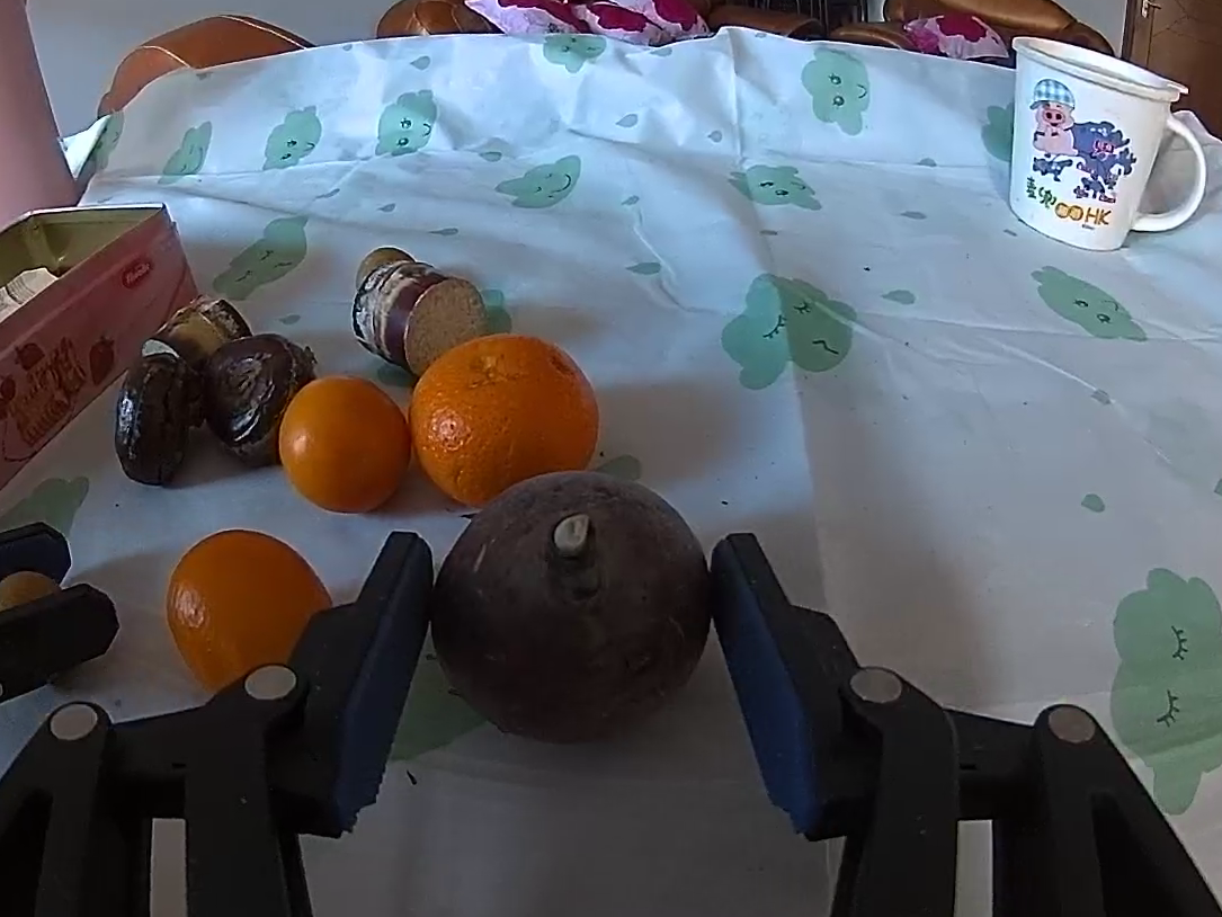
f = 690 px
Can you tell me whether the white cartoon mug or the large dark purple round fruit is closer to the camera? the large dark purple round fruit
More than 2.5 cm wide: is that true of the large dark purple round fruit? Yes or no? yes
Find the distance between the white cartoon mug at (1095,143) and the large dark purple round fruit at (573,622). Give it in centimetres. approximately 33.2 cm
